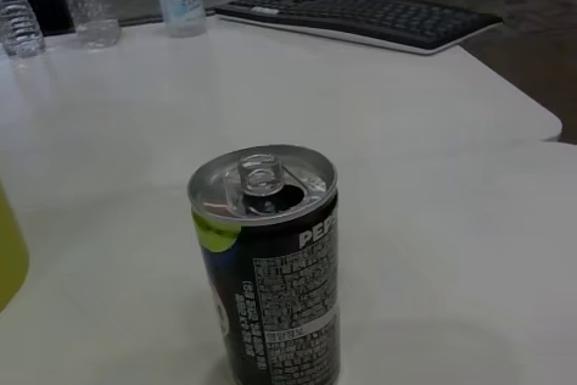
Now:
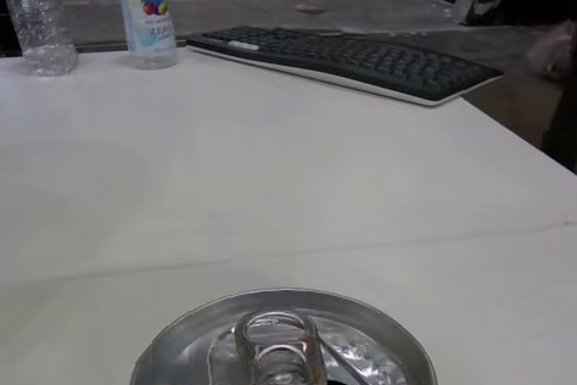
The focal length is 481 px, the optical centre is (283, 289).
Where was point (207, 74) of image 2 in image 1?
[232, 39]
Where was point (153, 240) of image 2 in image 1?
[184, 168]
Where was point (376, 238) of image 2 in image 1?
[357, 159]
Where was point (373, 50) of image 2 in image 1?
[381, 7]
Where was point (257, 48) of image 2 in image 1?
[277, 11]
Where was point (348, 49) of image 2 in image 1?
[359, 7]
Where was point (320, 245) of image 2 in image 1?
hidden
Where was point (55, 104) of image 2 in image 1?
[104, 71]
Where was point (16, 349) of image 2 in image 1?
[88, 238]
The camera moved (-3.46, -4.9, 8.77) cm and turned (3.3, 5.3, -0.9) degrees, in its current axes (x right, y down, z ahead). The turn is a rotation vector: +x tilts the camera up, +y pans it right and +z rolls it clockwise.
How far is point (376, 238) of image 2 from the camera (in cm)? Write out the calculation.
Same point in image 1: (357, 159)
Lens distortion: small
Corrected for the turn = (357, 159) rotated by (-3.3, -5.3, 0.9) degrees = (313, 190)
Parallax in x = 313 - 376 = -63 px
Pixels from centre = 313 - 283 = 30 px
Depth = (focal length * move right - pixels from centre * move ahead) / parallax = (481 * (-3.46) - 30 * 8.77) / (-63) = (-1664.26 - 263.1) / (-63) = -1927.36 / (-63) = 30.6 cm
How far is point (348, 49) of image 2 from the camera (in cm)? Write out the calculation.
Same point in image 1: (359, 7)
Lens distortion: small
Corrected for the turn = (359, 7) rotated by (-3.3, -5.3, 0.9) degrees = (316, 47)
Parallax in x = 316 - 348 = -32 px
Pixels from centre = 316 - 283 = 33 px
Depth = (focal length * move right - pixels from centre * move ahead) / parallax = (481 * (-3.46) - 33 * 8.77) / (-32) = (-1664.26 - 289.41) / (-32) = -1953.67 / (-32) = 61.1 cm
